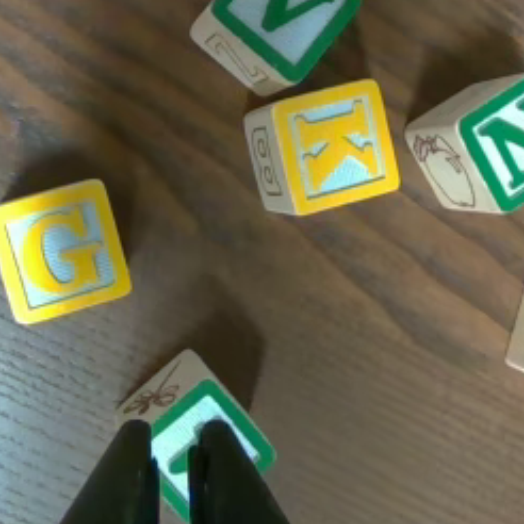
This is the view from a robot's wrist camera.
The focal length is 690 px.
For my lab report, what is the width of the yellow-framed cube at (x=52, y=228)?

My estimate is 3.0 cm.

